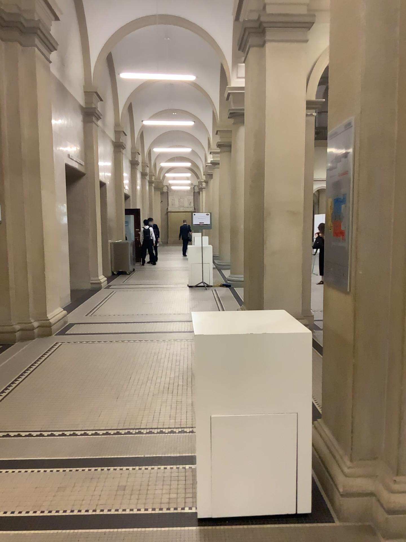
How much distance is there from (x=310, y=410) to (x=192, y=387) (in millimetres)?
683

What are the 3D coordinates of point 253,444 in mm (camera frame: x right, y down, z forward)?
(264, 918, 2299)

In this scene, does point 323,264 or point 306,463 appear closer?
point 306,463

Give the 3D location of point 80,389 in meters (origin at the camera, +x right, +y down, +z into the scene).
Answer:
(-1.12, 1.14, 4.12)

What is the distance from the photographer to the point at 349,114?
2.39m

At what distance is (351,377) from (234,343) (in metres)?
0.70

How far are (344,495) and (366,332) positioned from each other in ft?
2.80

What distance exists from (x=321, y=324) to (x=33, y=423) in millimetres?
2316

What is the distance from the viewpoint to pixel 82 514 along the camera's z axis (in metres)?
2.39

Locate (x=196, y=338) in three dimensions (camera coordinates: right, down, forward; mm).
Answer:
(-28, 377, 2303)

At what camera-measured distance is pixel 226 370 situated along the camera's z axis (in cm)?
226

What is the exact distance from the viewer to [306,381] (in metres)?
2.29

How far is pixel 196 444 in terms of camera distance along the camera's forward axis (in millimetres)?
2299

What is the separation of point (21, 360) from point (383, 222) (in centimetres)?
412

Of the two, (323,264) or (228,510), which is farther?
(323,264)

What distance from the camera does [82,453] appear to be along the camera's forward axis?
3.02m

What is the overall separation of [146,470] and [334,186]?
6.77 ft

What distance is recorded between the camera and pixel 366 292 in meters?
2.32

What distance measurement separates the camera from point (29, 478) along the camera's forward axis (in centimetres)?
272

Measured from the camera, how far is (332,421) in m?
2.61
